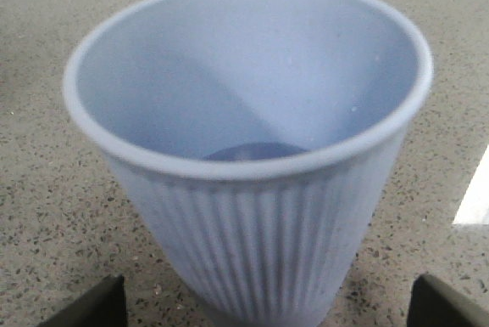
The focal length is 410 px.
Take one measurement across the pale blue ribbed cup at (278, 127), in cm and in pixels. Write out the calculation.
True span ≈ 7.9 cm
Edge pixels: (144, 220), (419, 32)
Span in the image = √((419 − 144)² + (220 − 32)²) = 333 px
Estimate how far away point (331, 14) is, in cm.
12.1
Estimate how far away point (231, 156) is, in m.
0.15
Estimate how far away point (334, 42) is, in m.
0.12
